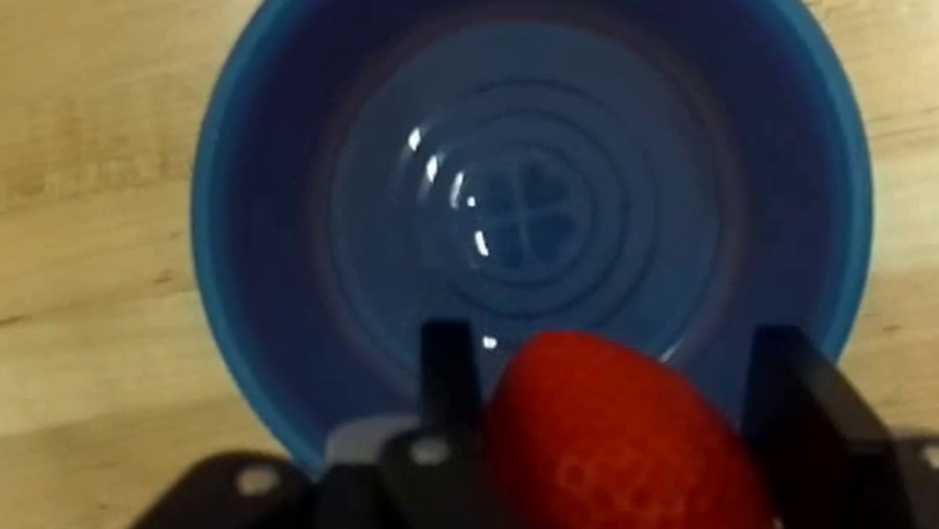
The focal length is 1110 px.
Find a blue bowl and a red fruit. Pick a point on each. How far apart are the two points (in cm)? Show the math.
Blue bowl: pixel (532, 140), depth ≈ 23.8 cm
Red fruit: pixel (620, 459), depth ≈ 14.5 cm
Difference across the image ≈ 5.3 cm
Depth difference = 23.8 - 14.5 = 9.3 cm
Distance = √(difference across the image² + depth difference²) = √(5.3² + 9.3²) = 10.7 cm
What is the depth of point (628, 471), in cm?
14.4
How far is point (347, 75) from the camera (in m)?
0.230
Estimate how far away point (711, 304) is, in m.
0.230
